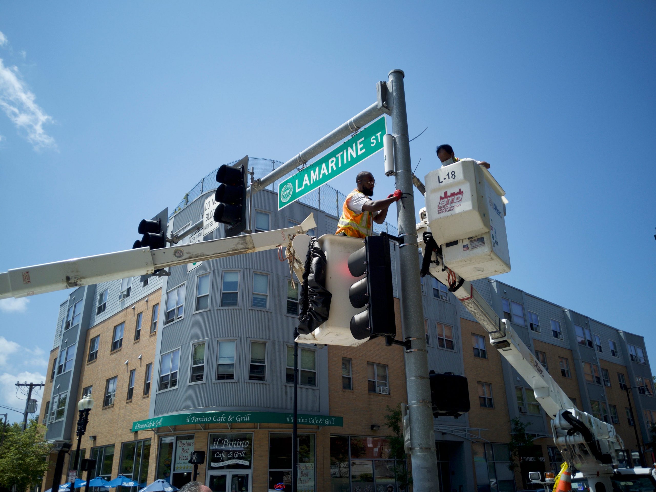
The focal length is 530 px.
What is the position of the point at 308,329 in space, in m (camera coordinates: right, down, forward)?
(-0.15, 0.67, 4.27)

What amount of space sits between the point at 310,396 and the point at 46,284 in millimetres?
20914

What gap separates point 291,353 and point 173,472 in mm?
7132

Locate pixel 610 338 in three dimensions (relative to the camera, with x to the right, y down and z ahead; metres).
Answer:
(25.70, 8.42, 48.25)

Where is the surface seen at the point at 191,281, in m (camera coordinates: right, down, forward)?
(-6.61, 1.72, 25.70)

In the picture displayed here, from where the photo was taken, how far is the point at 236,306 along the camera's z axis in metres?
24.4

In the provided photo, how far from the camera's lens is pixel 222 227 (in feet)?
84.7

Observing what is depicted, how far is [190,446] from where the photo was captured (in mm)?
22641

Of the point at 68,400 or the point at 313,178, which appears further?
the point at 68,400

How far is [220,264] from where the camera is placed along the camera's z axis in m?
25.2

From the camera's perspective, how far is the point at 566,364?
1624 inches

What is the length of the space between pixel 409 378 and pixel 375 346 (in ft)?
81.1

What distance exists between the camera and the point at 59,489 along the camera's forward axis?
28328 millimetres

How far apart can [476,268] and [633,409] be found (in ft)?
166

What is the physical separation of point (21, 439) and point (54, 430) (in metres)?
4.45

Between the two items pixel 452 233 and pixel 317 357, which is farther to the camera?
pixel 317 357

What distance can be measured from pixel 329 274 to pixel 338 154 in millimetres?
2371

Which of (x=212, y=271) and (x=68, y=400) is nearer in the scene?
(x=212, y=271)

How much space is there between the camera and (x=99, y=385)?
104 ft

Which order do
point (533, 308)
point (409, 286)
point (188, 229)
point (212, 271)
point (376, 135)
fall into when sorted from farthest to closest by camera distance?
point (533, 308)
point (212, 271)
point (188, 229)
point (376, 135)
point (409, 286)

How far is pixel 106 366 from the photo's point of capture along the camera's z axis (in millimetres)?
31781

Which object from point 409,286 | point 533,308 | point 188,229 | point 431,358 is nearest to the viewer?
point 409,286

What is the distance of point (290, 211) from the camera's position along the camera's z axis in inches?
1096
